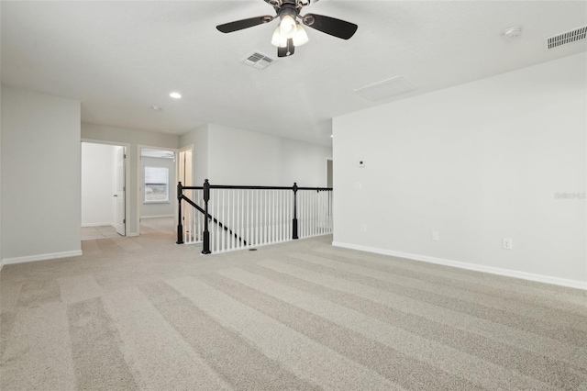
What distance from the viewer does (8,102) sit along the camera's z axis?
3590 mm

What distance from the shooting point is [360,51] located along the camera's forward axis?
2.72 meters

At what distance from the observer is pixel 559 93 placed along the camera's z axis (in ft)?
9.29

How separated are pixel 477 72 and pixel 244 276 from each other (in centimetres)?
366

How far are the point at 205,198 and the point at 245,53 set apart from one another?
7.53ft

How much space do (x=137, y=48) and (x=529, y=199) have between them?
4546 millimetres

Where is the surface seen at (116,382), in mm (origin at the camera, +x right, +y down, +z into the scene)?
(-897, 948, 1331)

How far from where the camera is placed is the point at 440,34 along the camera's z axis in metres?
2.39

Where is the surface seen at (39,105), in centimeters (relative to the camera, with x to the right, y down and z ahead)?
(-367, -131, 379)

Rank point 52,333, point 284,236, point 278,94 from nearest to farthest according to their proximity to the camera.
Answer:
point 52,333 → point 278,94 → point 284,236

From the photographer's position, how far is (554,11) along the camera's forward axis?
2086 millimetres

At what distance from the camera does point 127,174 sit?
5992 millimetres

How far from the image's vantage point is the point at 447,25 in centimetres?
226

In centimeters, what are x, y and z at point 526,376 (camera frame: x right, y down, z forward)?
(124, 96, 139)

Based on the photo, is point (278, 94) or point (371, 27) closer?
point (371, 27)

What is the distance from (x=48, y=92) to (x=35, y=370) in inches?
156

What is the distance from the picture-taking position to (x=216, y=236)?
15.3 ft

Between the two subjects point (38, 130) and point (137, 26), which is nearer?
point (137, 26)

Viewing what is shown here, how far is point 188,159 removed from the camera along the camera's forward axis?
6.90m

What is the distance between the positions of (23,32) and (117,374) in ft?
9.86

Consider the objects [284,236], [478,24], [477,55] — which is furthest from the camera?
[284,236]

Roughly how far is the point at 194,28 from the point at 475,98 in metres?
3.37
